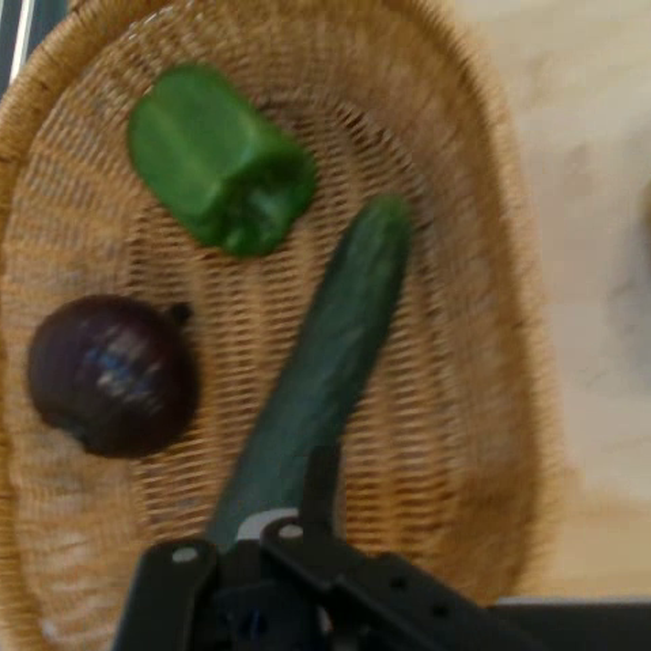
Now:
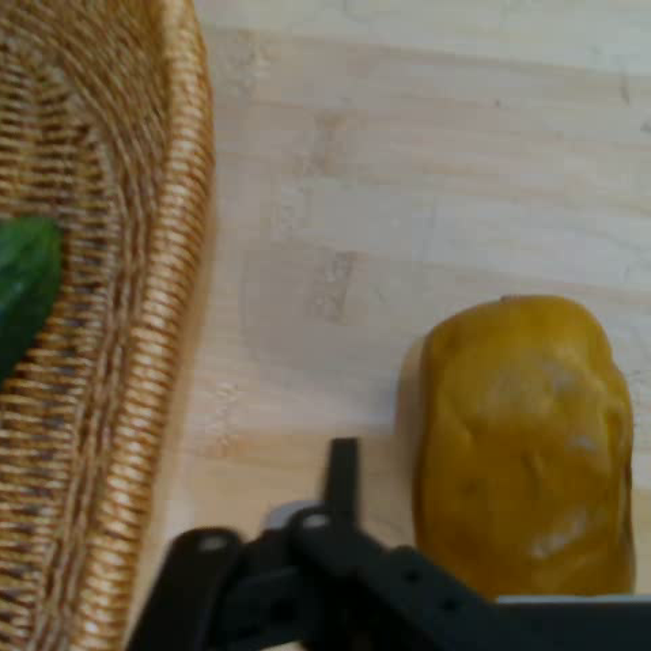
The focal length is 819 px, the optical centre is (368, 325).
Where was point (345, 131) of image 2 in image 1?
[549, 68]
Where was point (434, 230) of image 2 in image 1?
[634, 109]
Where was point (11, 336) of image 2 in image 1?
[401, 265]
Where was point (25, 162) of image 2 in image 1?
[351, 168]
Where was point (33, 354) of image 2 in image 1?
[405, 279]
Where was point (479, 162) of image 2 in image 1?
[649, 53]
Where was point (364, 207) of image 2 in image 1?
[580, 112]
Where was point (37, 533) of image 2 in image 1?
[451, 380]
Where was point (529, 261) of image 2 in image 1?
out of view
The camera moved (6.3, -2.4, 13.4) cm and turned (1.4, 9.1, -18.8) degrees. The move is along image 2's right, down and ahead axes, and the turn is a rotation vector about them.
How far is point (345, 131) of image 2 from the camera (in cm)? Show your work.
Match in image 1: (549, 68)
Lens distortion: small
Corrected for the turn = (549, 68) rotated by (-1.4, -9.1, 18.8) degrees = (484, 145)
Parallax in x = 484 − 345 = 139 px
Pixels from centre = 484 − 368 = 116 px
Depth = (focal length × move right − pixels from centre × move ahead) ÷ parallax = (819 × 6.3 − 116 × 13.4) ÷ 139 = (5159.7 − 1554.4) ÷ 139 = 3605.3 ÷ 139 = 25.9 cm
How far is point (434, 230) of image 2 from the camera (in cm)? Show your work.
Match in image 1: (634, 109)
Lens distortion: small
Corrected for the turn = (634, 109) rotated by (-1.4, -9.1, 18.8) degrees = (546, 211)
Parallax in x = 546 − 434 = 112 px
Pixels from centre = 546 − 368 = 178 px
Depth = (focal length × move right − pixels from centre × move ahead) ÷ parallax = (819 × 6.3 − 178 × 13.4) ÷ 112 = (5159.7 − 2385.2) ÷ 112 = 2774.5 ÷ 112 = 24.8 cm
